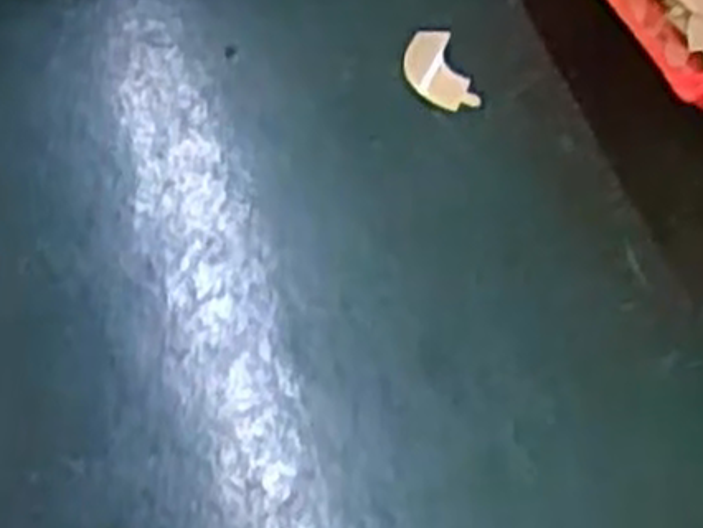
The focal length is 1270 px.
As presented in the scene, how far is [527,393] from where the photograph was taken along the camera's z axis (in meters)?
0.26

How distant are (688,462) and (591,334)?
0.03 meters

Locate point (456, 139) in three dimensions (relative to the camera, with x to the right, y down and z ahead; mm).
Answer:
(24, -29, 290)

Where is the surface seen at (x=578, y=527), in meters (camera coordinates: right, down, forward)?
(0.043, 0.050, 0.241)

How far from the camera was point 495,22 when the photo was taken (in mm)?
303

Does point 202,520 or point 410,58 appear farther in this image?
point 410,58

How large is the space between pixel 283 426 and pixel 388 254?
0.05 m

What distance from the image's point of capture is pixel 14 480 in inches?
9.60

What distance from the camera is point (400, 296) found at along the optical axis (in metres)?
0.27

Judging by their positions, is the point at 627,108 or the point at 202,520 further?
the point at 627,108

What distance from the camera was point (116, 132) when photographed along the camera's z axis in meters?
0.29

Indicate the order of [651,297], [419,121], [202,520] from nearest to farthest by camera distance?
[202,520] < [651,297] < [419,121]

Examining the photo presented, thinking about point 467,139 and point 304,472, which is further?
point 467,139

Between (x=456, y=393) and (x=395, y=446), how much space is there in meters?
0.02

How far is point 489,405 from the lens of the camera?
0.26 m

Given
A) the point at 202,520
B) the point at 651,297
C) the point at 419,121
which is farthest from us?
the point at 419,121

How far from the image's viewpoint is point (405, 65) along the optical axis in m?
0.30

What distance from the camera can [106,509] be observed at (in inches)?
9.47

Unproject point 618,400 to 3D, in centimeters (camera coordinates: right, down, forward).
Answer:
(5.3, 2.7, 25.4)

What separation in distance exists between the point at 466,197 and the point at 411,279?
2.5 cm

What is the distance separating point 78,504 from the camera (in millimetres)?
241

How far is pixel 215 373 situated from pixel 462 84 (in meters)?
0.09
